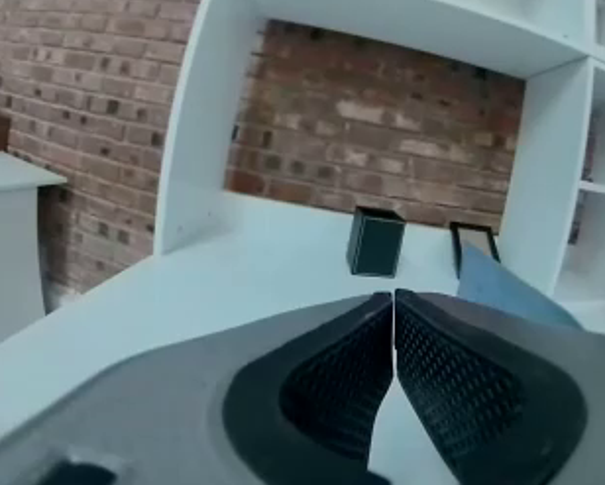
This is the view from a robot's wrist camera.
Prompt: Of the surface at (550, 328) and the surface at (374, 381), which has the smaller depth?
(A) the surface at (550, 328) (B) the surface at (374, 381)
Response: A

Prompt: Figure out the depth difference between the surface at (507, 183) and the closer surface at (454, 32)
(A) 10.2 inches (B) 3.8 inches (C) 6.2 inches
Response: A

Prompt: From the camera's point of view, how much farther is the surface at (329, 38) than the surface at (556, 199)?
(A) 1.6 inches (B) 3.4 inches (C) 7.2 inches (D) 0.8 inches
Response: C

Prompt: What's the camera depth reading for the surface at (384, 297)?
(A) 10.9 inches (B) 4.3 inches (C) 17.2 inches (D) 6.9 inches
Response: B

